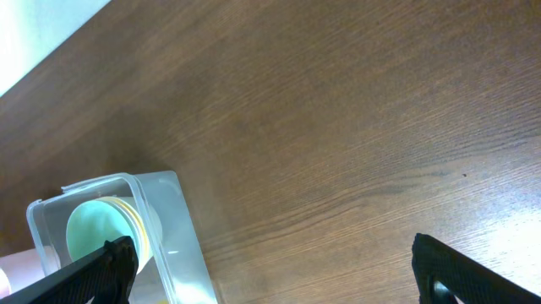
### how to center the jaws on the container at (173, 279)? left or right, up or down, how much
No need to be exact.
left 111 millimeters / down 196 millimeters

### find the forward offset of the container at (173, 279) from the fingertips along the gripper's axis
No need to be exact.
roughly 154 millimeters

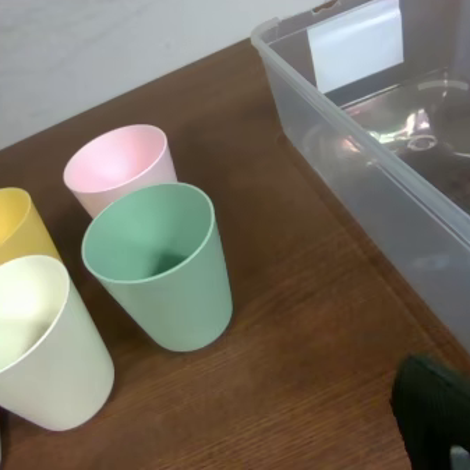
### find the forward offset of the container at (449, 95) from the fingertips along the gripper's axis
No need to be exact.
roughly 320 millimeters

